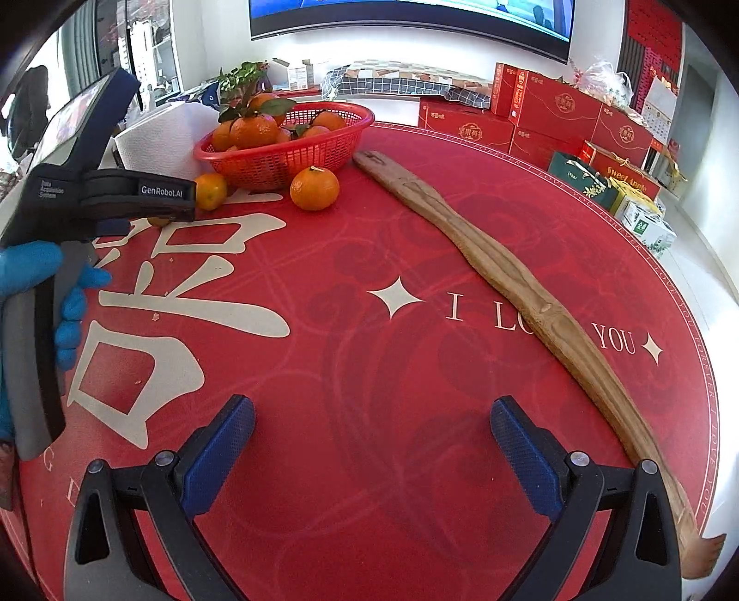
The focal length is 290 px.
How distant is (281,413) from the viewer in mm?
121

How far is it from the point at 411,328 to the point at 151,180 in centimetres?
17.6

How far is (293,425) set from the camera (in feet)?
0.386

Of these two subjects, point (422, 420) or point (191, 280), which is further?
point (191, 280)

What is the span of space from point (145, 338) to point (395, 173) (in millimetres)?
246

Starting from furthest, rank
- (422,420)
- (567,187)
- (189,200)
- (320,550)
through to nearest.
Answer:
1. (567,187)
2. (189,200)
3. (422,420)
4. (320,550)

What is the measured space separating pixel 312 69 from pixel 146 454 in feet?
6.352

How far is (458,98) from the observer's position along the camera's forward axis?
1113mm

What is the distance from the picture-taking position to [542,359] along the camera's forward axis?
0.445ft

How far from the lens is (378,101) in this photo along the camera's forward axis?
1204 millimetres

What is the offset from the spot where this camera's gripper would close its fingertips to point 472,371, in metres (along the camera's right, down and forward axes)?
(0.051, -0.006, 0.005)

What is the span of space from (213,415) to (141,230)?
0.752 feet

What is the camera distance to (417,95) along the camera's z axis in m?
1.143

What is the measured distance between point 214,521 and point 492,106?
1663 mm

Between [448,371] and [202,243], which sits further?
[202,243]

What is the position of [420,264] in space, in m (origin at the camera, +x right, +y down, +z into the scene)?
(0.033, -0.030, 0.180)

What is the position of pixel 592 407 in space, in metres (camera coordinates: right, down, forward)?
(0.125, 0.054, 0.115)

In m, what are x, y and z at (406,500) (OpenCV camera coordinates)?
(0.016, 0.078, 0.098)

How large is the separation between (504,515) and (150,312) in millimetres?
236

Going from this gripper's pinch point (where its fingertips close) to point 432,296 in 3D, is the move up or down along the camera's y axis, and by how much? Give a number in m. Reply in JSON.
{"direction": "up", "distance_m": 0.044}

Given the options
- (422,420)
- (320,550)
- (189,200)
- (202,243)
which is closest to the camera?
(320,550)

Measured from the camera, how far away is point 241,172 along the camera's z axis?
0.209 metres

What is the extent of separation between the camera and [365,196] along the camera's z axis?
0.758ft

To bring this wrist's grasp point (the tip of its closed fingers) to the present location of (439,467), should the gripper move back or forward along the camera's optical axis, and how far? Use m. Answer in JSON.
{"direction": "back", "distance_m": 0.023}

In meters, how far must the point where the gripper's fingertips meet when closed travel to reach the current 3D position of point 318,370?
0.027

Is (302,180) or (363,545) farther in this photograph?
(302,180)

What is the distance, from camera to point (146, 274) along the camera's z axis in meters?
0.176
